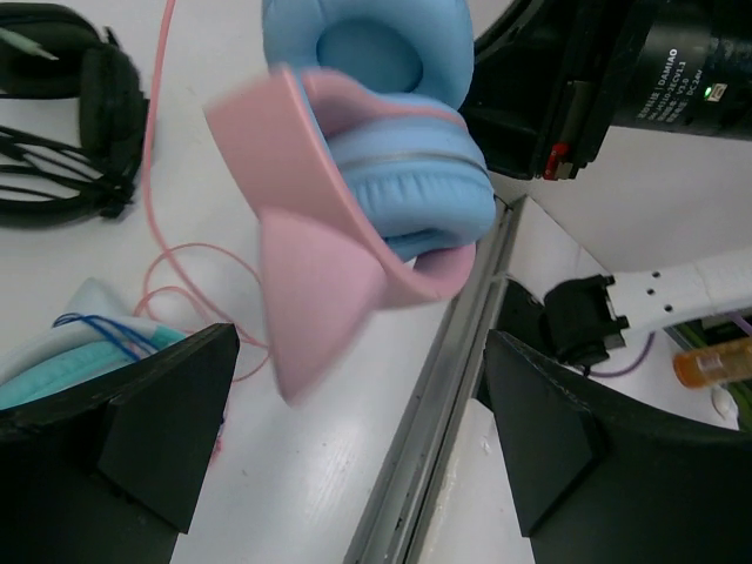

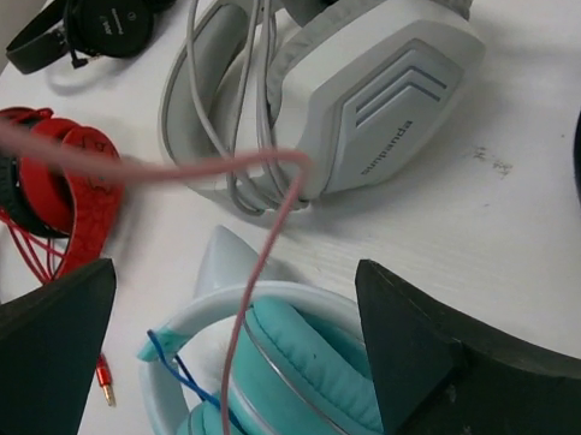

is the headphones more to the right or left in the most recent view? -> left
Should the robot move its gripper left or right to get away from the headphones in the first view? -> right
